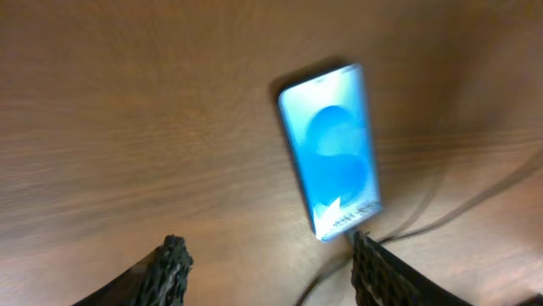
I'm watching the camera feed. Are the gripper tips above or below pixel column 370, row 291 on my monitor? above
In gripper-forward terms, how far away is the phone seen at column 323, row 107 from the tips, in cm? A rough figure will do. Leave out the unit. 16
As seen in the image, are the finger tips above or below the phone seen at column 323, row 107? below
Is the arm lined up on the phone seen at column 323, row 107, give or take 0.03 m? no
